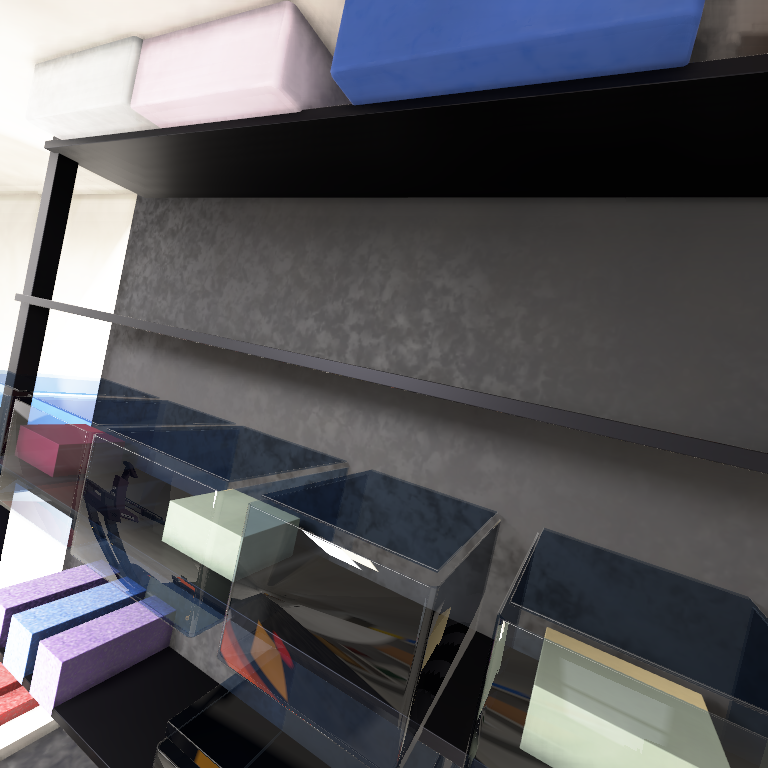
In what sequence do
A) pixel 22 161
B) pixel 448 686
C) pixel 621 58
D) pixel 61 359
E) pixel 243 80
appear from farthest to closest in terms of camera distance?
pixel 61 359
pixel 22 161
pixel 243 80
pixel 448 686
pixel 621 58

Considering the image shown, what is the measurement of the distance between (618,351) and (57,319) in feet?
9.612

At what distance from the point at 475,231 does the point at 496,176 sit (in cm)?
14.2

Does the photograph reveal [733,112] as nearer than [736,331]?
Yes

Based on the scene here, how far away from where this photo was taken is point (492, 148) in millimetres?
828

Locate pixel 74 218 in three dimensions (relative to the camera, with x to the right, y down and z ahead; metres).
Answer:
(-1.835, -0.981, 2.492)

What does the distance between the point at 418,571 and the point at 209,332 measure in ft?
3.336

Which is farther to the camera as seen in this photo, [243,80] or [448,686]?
[243,80]

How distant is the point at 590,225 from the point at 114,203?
2.477 meters

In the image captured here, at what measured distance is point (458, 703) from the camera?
2.410ft

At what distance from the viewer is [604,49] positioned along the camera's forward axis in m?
0.577

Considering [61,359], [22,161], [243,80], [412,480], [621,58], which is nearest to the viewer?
[621,58]

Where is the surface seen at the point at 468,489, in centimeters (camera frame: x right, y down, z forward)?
(20.2, 25.2, 100.4)

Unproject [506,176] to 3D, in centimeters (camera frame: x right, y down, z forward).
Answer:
(26.8, -45.5, 92.1)

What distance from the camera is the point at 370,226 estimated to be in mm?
1182

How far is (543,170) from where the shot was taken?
34.11 inches

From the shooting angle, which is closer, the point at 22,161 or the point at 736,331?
the point at 736,331

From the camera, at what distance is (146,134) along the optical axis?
3.655ft

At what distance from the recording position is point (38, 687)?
3.753 ft

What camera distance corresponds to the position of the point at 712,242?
82.7 cm

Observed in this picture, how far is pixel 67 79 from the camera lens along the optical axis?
1.122m

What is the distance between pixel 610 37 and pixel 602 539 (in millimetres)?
858

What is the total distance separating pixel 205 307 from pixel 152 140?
50.9cm
